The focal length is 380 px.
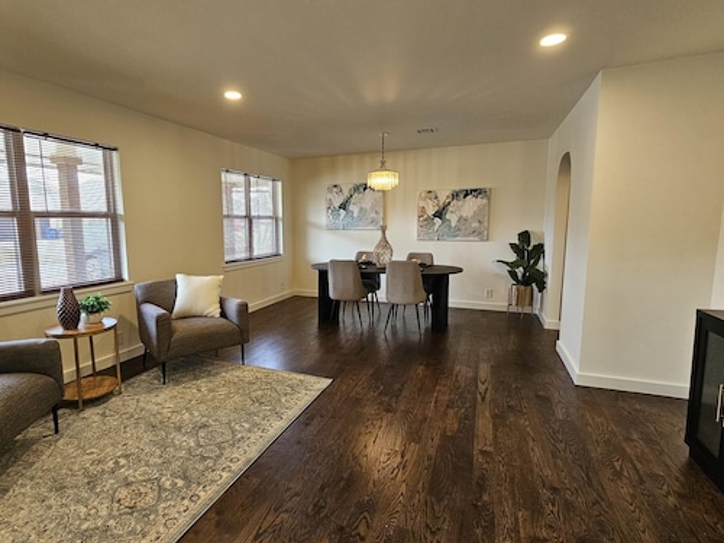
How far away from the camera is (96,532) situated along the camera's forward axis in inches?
60.2

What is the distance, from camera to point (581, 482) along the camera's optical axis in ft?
6.84

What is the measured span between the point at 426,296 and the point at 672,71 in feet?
9.19

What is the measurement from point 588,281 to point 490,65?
181 centimetres

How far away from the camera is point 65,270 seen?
3001mm

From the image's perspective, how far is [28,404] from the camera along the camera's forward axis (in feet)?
6.24

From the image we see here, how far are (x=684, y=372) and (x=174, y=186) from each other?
4870 mm

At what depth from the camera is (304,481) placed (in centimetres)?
196

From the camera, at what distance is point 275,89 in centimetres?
314

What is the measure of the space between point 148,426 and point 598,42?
3.72 m

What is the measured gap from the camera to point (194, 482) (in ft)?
6.16

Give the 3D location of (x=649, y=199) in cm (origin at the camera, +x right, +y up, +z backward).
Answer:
(204, 52, -302)

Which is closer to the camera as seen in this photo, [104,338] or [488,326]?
[104,338]

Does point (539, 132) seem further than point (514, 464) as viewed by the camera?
Yes

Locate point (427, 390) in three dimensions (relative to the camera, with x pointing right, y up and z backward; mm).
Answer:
(501, -940, -3112)

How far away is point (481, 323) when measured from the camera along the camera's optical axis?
5220 mm

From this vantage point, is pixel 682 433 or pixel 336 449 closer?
pixel 336 449

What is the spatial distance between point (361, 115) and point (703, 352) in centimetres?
327

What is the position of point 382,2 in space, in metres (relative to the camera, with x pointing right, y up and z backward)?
(0.09, 1.36, -1.97)

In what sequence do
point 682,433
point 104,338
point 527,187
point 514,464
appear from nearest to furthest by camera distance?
1. point 514,464
2. point 682,433
3. point 104,338
4. point 527,187

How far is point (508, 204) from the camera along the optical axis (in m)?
5.85

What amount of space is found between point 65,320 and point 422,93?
3344mm

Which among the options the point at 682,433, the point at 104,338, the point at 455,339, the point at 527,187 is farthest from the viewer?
the point at 527,187
